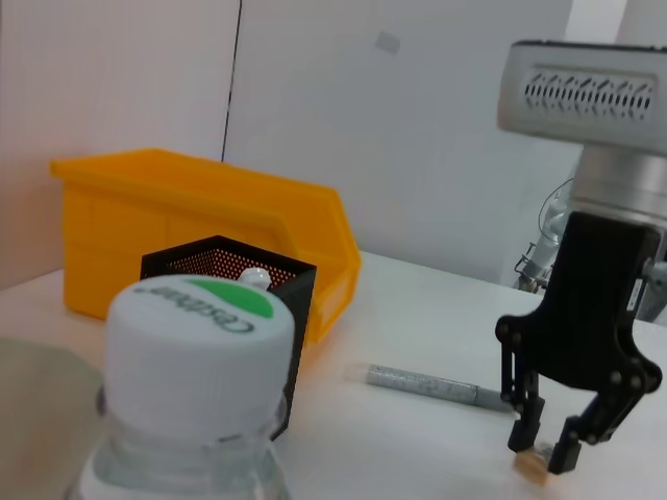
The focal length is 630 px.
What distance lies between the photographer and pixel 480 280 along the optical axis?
2.537 feet

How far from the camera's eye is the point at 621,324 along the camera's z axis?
0.307 m

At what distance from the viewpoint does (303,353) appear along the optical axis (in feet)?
1.655

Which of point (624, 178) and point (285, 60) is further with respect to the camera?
point (285, 60)

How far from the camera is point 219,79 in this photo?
78.4 cm

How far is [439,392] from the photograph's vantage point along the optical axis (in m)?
0.465

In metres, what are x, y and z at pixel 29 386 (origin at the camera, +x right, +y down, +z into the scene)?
(-0.151, 0.068, 0.326)

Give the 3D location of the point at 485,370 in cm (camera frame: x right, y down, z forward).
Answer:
(13.2, 9.8, 53.0)

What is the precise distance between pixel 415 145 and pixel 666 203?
0.512 metres

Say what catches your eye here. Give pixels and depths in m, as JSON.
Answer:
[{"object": "tiny beige eraser block", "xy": [532, 465], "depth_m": 0.390}]

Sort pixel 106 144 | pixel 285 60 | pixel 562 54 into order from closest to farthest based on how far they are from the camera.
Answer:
1. pixel 562 54
2. pixel 106 144
3. pixel 285 60

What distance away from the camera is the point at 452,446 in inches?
16.19

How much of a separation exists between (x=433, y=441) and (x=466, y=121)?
0.466 meters

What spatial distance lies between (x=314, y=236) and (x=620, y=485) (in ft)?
0.977

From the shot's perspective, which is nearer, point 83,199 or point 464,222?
point 83,199

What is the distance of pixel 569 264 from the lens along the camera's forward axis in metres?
0.318

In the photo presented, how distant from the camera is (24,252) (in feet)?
1.774

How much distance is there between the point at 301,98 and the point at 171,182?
11.13 inches
